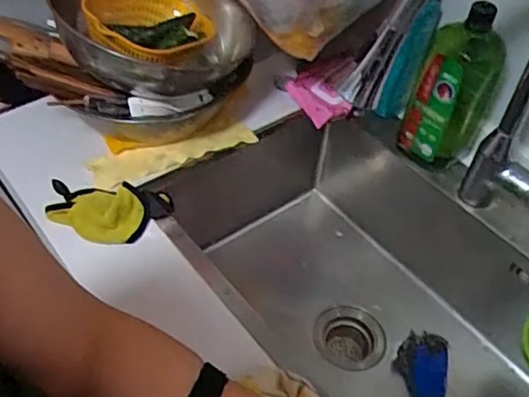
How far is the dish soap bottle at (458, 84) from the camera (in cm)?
81.1
